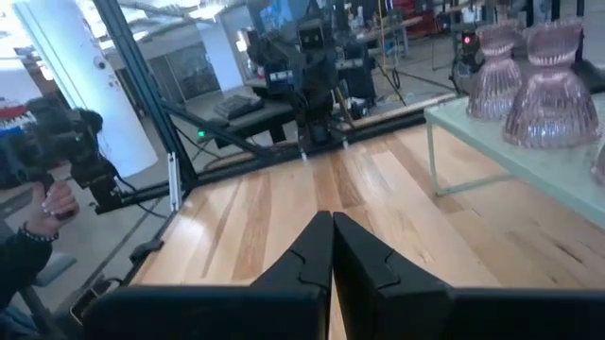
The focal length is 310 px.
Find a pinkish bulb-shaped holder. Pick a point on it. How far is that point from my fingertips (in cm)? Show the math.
Where the fingertips would meet: pixel (334, 224), depth ≈ 10.9 cm
Pinkish bulb-shaped holder: pixel (551, 119), depth ≈ 25.0 cm
Forward = object depth - fingertip depth = 25.0 - 10.9 = 14.1 cm
Right of the fingertips ≈ 19.2 cm
Down from the fingertips ≈ -6.2 cm
Total distance = √(forward² + right² + down²) = √(14.1² + 19.2² + (-6.2)²) = 24.6 cm
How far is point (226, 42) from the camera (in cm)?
380.9
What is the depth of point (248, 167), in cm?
79.5
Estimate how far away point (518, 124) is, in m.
0.269
